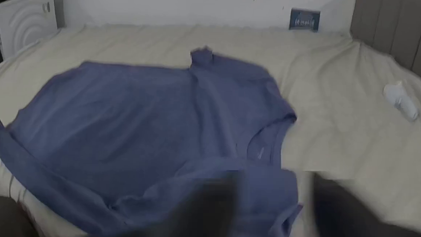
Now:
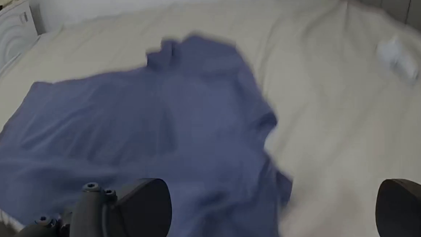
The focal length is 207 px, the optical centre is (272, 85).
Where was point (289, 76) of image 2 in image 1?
[306, 108]
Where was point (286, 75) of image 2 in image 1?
[303, 106]
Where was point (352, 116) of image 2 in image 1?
[359, 146]
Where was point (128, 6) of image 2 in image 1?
[152, 19]
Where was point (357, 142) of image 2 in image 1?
[362, 168]
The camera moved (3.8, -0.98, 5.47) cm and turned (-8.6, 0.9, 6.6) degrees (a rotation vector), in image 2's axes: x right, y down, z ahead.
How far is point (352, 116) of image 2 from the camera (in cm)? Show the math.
Match in image 1: (359, 146)
Lens distortion: too large to triangulate
Depth ≈ 33.5 cm
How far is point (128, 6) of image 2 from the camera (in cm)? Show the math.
Match in image 1: (152, 19)
Lens distortion: too large to triangulate
Depth ≈ 101.7 cm
